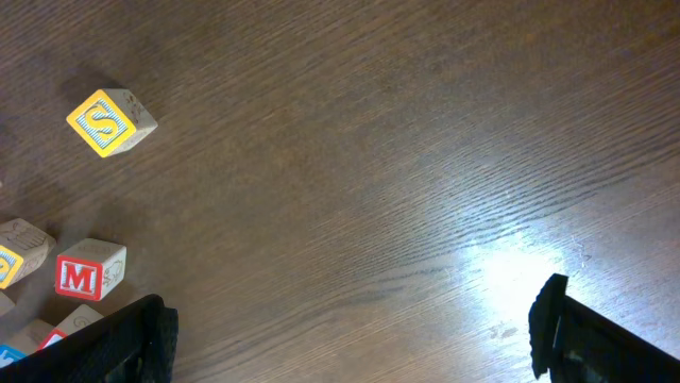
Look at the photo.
How much more depth does the spot at pixel <449, 211> have than the spot at pixel <149, 303> (cm)?
18.3

please estimate depth for the spot at pixel <243, 356>
I need it in cm.
29.5

How far does the spot at pixel <169, 201> lie from the point of view of this shot (cm)?
25.2

So how far away from us is the spot at pixel <528, 139> in this picture (cm)?
25.2

Work out how far the spot at pixel <614, 28> is from the camera's viewpoint. I need it in cm.
23.3

How far back from the lens is the spot at pixel <356, 165> (cm)?
25.2

